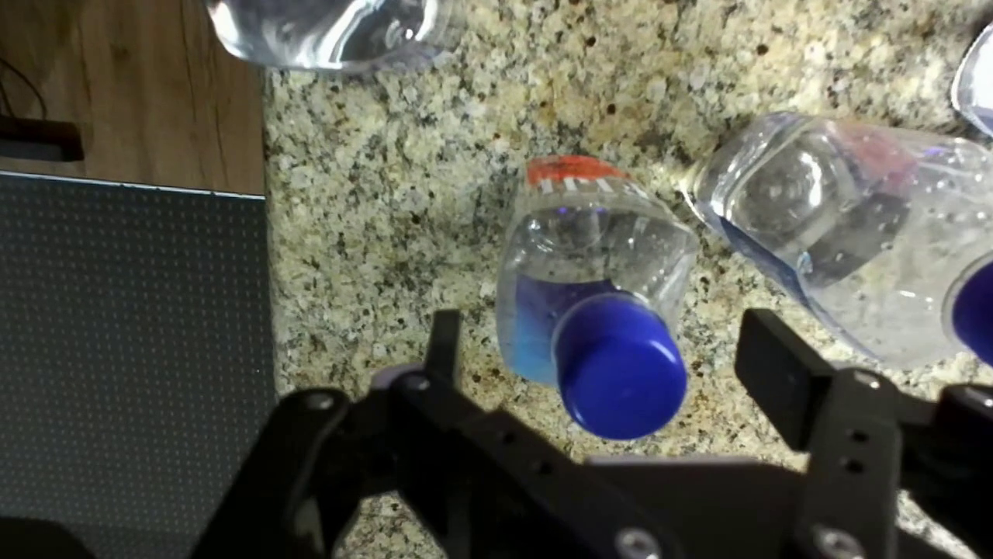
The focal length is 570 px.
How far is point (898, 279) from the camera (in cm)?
15.7
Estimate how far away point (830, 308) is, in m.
0.177
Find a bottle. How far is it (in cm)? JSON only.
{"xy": [601, 247], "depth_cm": 16.6}
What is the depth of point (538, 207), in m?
0.186
